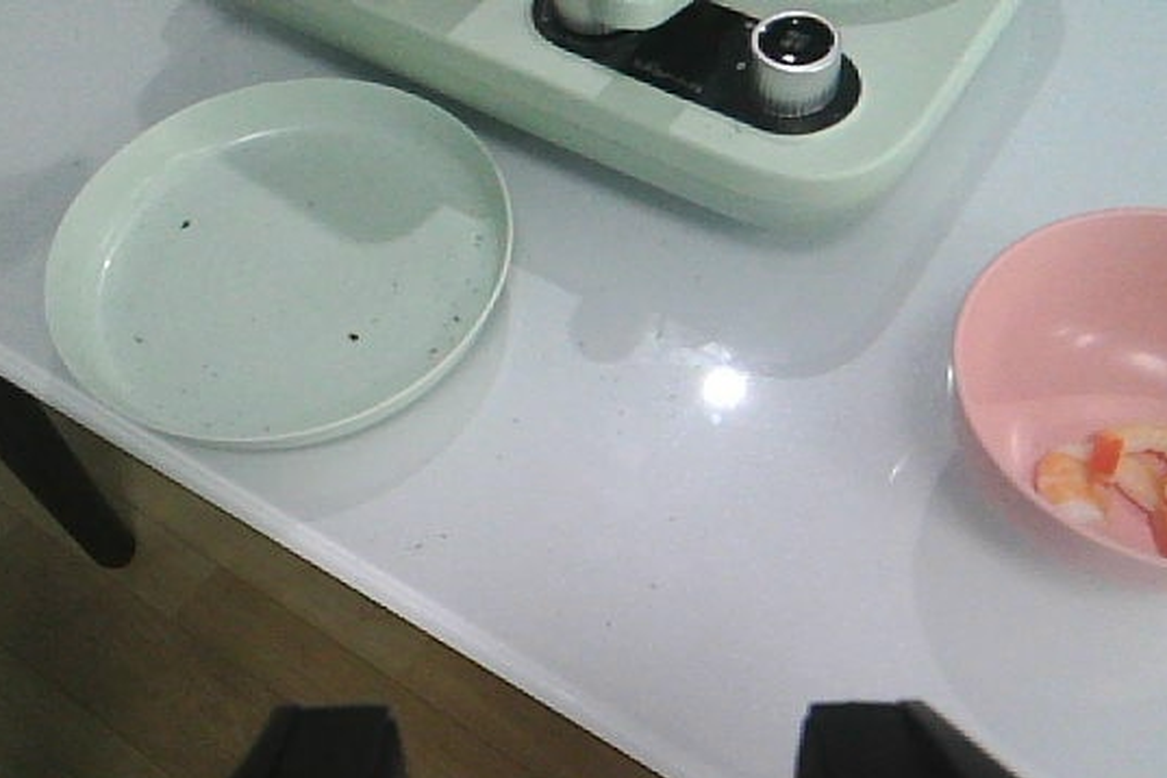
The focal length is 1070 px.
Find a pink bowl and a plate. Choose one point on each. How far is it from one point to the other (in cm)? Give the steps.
Pink bowl: at (1120, 316), depth ≈ 37.4 cm
Plate: at (285, 259), depth ≈ 44.2 cm
Gap in the image plane ≈ 31.0 cm
Depth gap = 44.2 - 37.4 = 6.8 cm
Total distance = √(gap in the image plane² + depth gap²) = √(31.0² + 6.8²) = 31.7 cm
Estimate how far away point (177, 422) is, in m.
0.41
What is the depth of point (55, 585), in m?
1.26
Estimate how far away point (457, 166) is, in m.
0.45
